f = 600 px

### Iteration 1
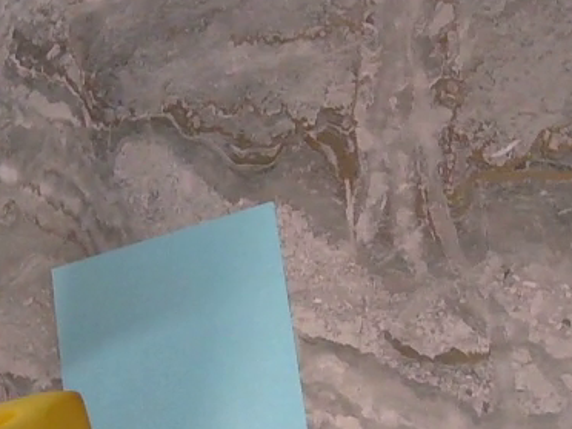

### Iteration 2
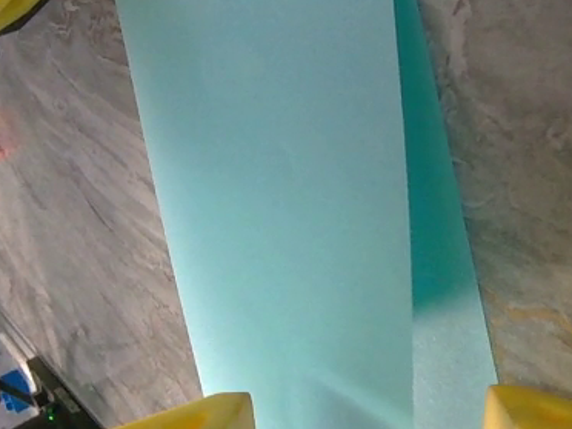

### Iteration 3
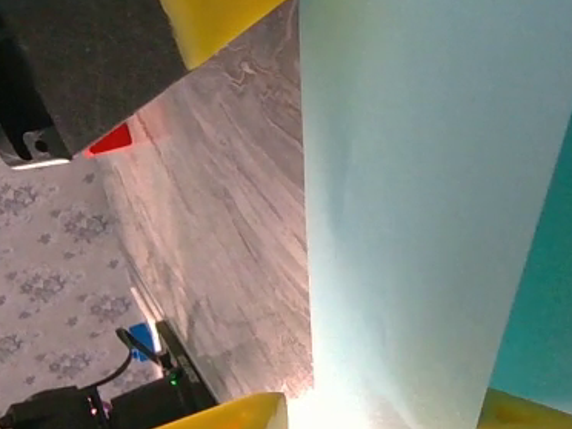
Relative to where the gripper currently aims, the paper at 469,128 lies 1.8 centimeters to the right and 3.6 centimeters up.
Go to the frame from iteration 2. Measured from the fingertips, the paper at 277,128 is 5.9 centimeters away.
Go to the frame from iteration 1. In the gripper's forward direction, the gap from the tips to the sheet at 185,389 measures 14.5 centimeters.
